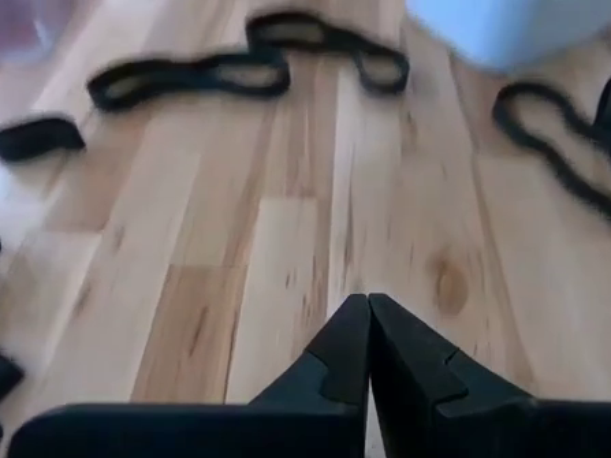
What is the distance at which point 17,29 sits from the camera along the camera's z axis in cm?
35.1

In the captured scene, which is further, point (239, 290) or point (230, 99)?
point (230, 99)

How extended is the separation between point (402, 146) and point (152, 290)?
0.589 ft

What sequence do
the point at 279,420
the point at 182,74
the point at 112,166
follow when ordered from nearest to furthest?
1. the point at 279,420
2. the point at 112,166
3. the point at 182,74

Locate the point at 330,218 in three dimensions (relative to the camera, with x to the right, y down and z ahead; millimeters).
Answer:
(15, -6, 262)

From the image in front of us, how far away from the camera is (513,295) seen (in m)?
0.226

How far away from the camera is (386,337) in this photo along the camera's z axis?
8.1cm

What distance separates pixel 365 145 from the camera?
0.976 ft

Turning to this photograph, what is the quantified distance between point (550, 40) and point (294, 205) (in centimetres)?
24.6

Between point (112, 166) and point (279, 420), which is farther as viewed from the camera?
point (112, 166)

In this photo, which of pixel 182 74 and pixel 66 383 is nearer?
pixel 66 383

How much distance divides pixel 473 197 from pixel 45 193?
0.868ft

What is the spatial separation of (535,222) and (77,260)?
10.38 inches

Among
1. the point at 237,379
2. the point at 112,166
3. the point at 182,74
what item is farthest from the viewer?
the point at 182,74

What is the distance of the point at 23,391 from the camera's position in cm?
20.9

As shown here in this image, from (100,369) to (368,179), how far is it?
0.593 feet

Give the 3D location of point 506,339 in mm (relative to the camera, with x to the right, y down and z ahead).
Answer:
(100, 55, 212)

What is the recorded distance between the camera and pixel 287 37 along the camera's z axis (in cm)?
36.2

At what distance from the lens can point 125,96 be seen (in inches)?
12.74

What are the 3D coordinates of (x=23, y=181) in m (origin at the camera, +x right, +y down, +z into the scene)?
(-0.178, -0.030, 0.290)

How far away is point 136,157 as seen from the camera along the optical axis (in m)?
0.298

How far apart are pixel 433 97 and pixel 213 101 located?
162mm

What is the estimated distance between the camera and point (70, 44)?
38.1cm
